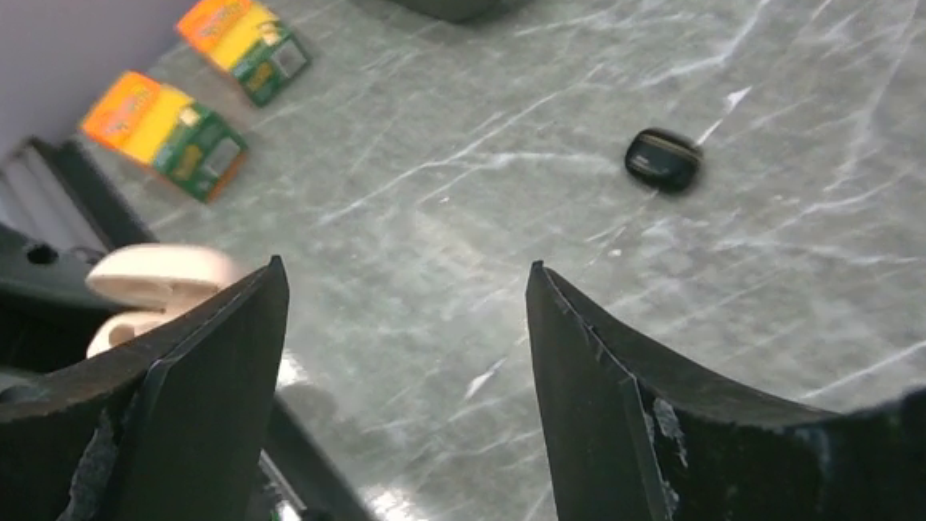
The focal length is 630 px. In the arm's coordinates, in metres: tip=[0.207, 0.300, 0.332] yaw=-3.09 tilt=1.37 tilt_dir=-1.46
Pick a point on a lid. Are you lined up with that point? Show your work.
Lid: pixel (151, 277)
Going straight down, the gripper lands at: (559, 443)
Gap right in the picture ≈ -0.080 m
Gap up in the picture ≈ 0.011 m
Picture right, in the arm's axes = (cos(yaw), sin(yaw)) = (cos(-3.09), sin(-3.09)) = (-0.999, -0.052)
Picture up, in the arm's axes = (-sin(yaw), cos(yaw)) = (0.052, -0.999)
Move = gap right × picture right + gap up × picture up = -0.080 × (-0.999, -0.052) + 0.011 × (0.052, -0.999) = (0.080, -0.007) m
New position = tip + move = (0.207, 0.300) + (0.080, -0.007) = (0.287, 0.293) m
Distance to move = √(0.080² + (-0.007)²) = 0.080 m
Lined up (within 0.02 m)? 0.080 ≥ 0.02, so no
